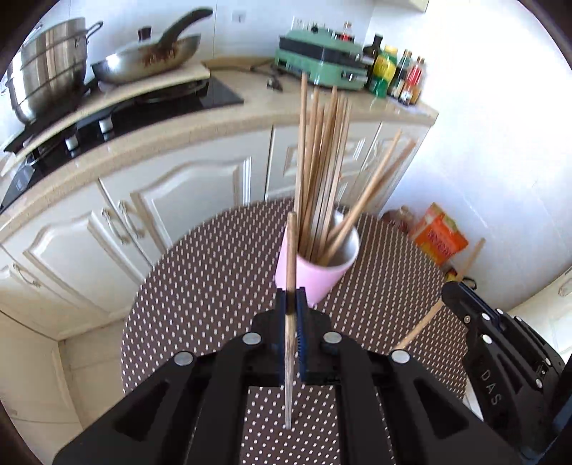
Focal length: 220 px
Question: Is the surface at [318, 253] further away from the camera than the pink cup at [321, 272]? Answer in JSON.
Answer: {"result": true}

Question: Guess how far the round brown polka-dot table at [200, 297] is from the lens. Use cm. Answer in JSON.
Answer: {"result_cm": 27.3}

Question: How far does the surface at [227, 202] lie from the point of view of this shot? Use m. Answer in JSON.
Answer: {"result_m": 0.584}

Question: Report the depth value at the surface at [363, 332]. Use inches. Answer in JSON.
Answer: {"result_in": 10.9}

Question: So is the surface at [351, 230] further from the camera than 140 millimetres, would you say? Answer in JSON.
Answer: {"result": true}

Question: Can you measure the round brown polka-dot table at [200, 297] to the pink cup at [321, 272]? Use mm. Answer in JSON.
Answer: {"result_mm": 172}

